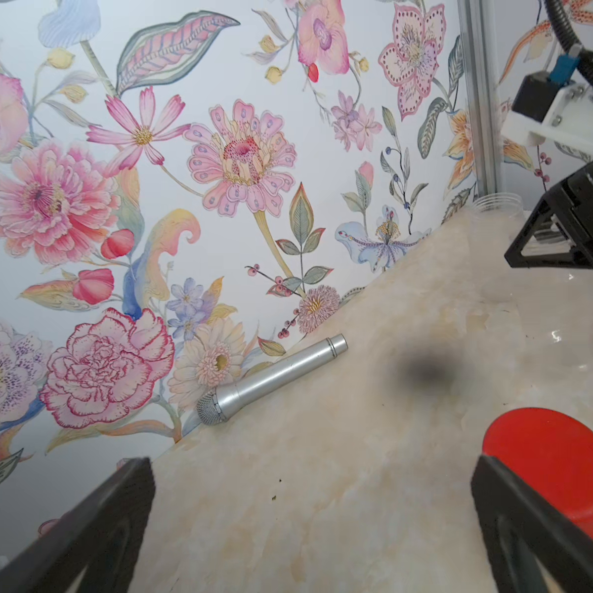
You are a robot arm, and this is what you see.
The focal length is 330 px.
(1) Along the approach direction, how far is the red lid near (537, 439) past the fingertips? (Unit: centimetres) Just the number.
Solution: 7.6
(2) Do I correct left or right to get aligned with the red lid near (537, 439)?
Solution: right
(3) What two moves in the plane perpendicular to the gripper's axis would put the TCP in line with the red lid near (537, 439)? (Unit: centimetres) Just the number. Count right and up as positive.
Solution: (13.3, -7.6)
